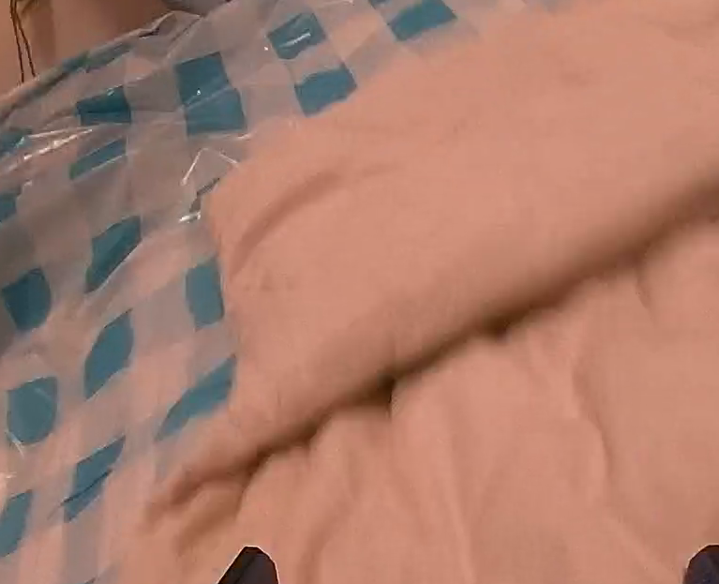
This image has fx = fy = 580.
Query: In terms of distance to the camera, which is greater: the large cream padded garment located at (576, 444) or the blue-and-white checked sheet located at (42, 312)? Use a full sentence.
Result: Seen from the camera, of the large cream padded garment located at (576, 444) and the blue-and-white checked sheet located at (42, 312) the further one is the blue-and-white checked sheet.
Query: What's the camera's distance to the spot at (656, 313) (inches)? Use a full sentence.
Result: From the lens, the spot at (656, 313) is about 5.7 in away.
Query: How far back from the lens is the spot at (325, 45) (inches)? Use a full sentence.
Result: The scene depth at the spot at (325, 45) is 22.0 in.
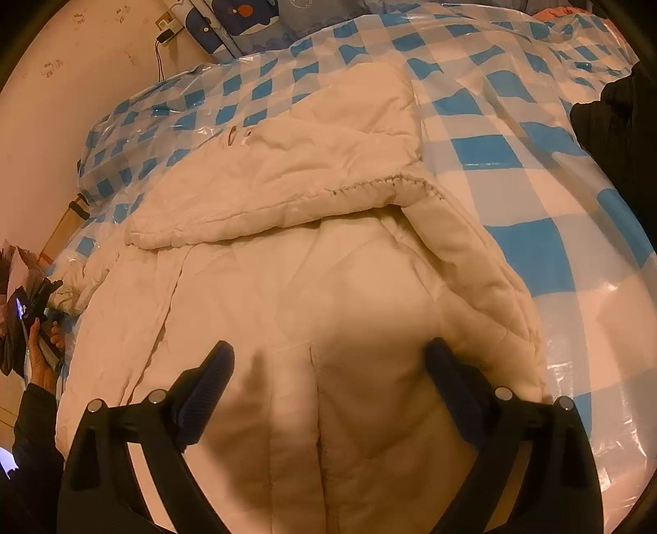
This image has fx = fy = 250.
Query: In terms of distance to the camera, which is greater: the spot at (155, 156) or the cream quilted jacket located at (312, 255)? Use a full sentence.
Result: Seen from the camera, of the spot at (155, 156) and the cream quilted jacket located at (312, 255) the further one is the spot at (155, 156).
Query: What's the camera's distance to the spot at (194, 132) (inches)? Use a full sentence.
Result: From the lens, the spot at (194, 132) is about 18.8 in away.
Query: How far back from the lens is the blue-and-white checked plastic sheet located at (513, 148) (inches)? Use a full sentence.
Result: The scene depth at the blue-and-white checked plastic sheet located at (513, 148) is 6.3 in.
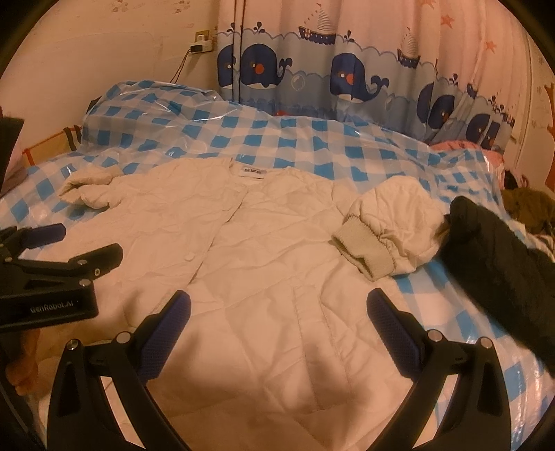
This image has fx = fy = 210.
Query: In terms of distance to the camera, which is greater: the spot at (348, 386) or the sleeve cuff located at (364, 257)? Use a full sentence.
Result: Seen from the camera, of the spot at (348, 386) and the sleeve cuff located at (364, 257) the further one is the sleeve cuff located at (364, 257).
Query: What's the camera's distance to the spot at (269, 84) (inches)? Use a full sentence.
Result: From the lens, the spot at (269, 84) is about 32.7 in away.
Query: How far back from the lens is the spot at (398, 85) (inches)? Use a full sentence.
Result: The scene depth at the spot at (398, 85) is 26.2 in.
